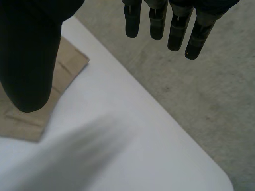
How far into the scene is point (117, 161), counting from the camera?
Answer: roughly 351 mm
Of point (183, 173) and point (238, 88), which has the smaller depth?
Answer: point (183, 173)
Guess how far point (244, 127) is from the lens.
Answer: roughly 578 mm
What's the z-distance of point (53, 144) from the camera?
Answer: roughly 293 mm
Tell me how far into the scene point (220, 136) sits, measured from the camera.
Answer: roughly 620 mm
